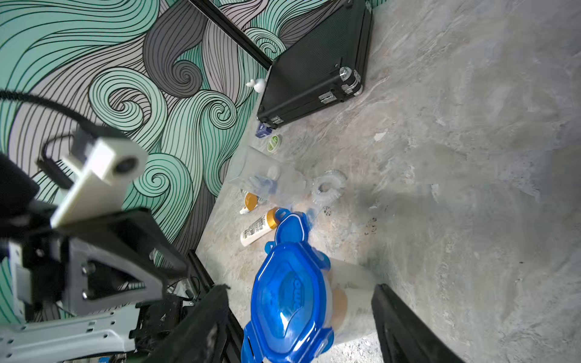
what's the real distance the kit near (341,303) to the spot at (276,118)
No need to be exact. Answer in a sentence. From the kit near (341,303) to the spot at (276,118) it is 18 inches.
Which one's further back, the kit near (341,303) or the spot at (171,77)? Answer in a sentence. Checking the kit near (341,303) against the spot at (171,77), the farther from the camera turns out to be the spot at (171,77).
Is the spot at (215,45) or is the spot at (111,22) the farther one from the camera? Answer in a sentence. Between the spot at (215,45) and the spot at (111,22), the greater distance from the camera belongs to the spot at (215,45).
Tell me the distance from the viewpoint to the spot at (394,223). No need to be exact. Answer in a sentence. Along the camera's viewing axis, the spot at (394,223) is 11 inches out.
In terms of distance to the camera, which is greater: the spot at (255,228) or the spot at (241,220)? Answer in a sentence. Given the spot at (255,228) and the spot at (241,220), the farther one from the lens is the spot at (241,220).
Report the point-to-point distance between the spot at (111,22) and the spot at (215,45). No need to be exact. Answer in a sentence. The spot at (111,22) and the spot at (215,45) are 11 inches apart.
